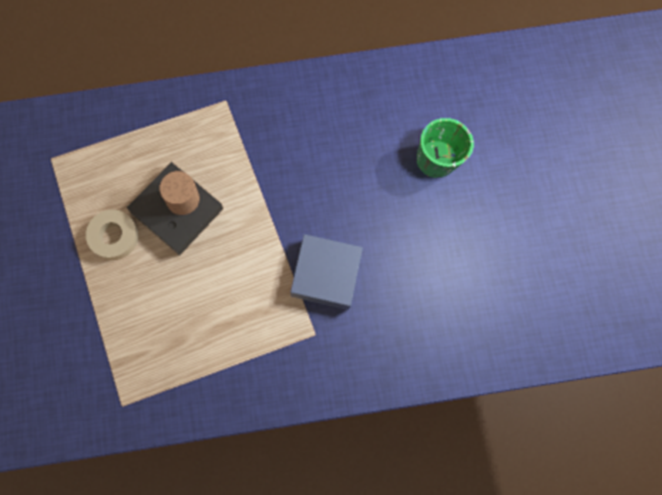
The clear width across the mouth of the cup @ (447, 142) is 6 centimetres.
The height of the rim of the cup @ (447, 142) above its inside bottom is 5 centimetres.
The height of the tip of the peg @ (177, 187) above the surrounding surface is 5 centimetres.
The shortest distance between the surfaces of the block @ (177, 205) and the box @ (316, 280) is 12 centimetres.
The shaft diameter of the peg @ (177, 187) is 5 centimetres.
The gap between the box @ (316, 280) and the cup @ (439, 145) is 15 centimetres.
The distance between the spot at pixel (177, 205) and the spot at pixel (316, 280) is 21 centimetres.
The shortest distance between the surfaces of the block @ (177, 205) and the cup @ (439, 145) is 28 centimetres.
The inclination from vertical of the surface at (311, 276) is 90 deg.
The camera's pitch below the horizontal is 74 deg.
